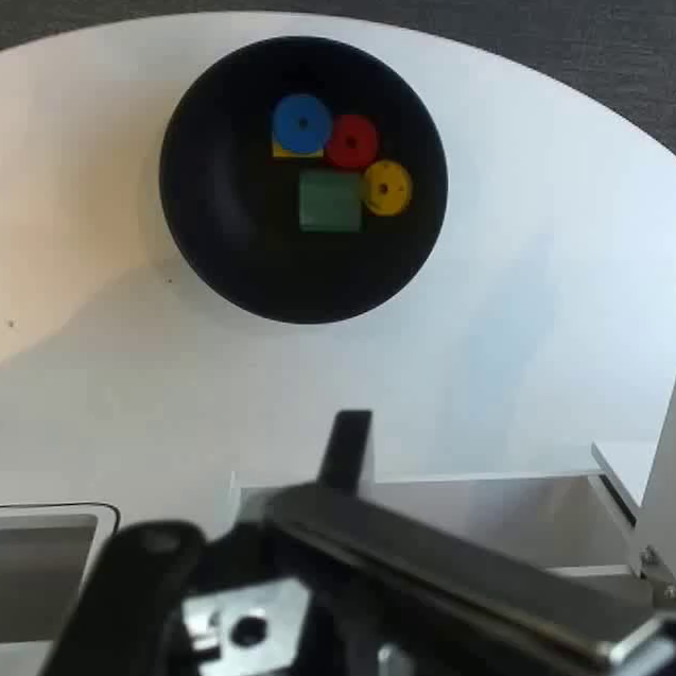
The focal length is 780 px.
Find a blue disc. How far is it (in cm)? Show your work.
Location: (300, 121)
Edge pixels: (301, 93), (301, 153)
Span in pixels = 153 - 93 = 60 px
Real span ≈ 3.6 cm
Distance from the camera = focal length × real span / span in pixels = 780 × 3.6 / 60 = 46.8 cm
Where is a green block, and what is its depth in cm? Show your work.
Location: (329, 190)
Edge pixels: (299, 199), (360, 202)
Span in pixels = √((360 - 299)² + (202 - 199)²) = 61 px
Real span ≈ 3.9 cm
Distance from the camera = focal length × real span / span in pixels = 780 × 3.9 / 61 = 49.9 cm
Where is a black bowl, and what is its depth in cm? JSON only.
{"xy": [305, 277], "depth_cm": 51.4}
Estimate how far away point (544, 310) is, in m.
0.583
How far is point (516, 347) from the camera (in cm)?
59.0
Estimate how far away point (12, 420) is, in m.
0.558
